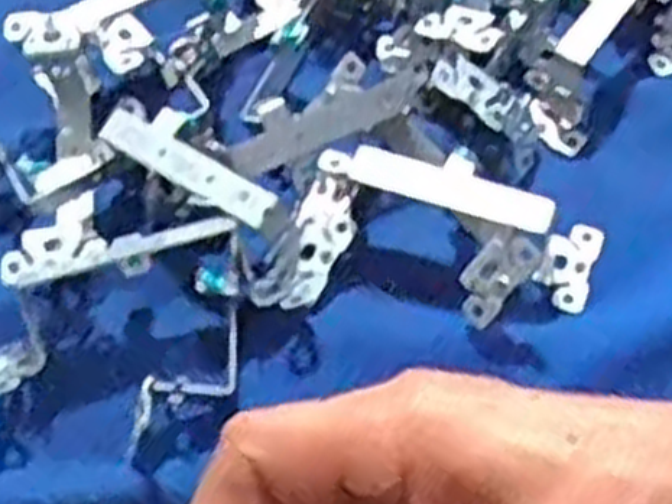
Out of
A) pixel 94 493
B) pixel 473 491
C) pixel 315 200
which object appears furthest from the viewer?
pixel 315 200

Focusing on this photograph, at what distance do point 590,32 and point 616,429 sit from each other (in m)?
0.177

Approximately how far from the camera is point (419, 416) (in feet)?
0.946

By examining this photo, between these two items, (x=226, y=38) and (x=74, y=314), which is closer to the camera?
(x=74, y=314)

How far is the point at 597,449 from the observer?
0.289 metres

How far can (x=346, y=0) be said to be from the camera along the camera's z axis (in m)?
0.445

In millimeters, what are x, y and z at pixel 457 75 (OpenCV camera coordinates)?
(43, -62, 403)

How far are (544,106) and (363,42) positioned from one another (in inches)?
2.96

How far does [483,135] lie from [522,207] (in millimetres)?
48

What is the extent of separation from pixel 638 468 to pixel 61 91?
259 mm

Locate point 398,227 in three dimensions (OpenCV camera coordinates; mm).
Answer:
(22, -9, 402)

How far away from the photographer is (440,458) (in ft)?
0.933

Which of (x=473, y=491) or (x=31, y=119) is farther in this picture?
(x=31, y=119)

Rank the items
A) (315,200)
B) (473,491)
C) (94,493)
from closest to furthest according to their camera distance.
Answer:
(473,491), (94,493), (315,200)

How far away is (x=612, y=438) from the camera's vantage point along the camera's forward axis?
293 mm

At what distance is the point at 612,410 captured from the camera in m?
0.304

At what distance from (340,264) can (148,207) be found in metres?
0.072

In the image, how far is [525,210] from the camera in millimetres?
377

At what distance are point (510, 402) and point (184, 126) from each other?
0.533 ft

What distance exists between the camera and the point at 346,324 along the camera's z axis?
38.9 centimetres

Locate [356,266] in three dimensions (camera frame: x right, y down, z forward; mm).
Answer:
(7, 5, 398)

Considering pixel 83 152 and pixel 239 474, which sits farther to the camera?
pixel 83 152

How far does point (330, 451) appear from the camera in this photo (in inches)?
11.41
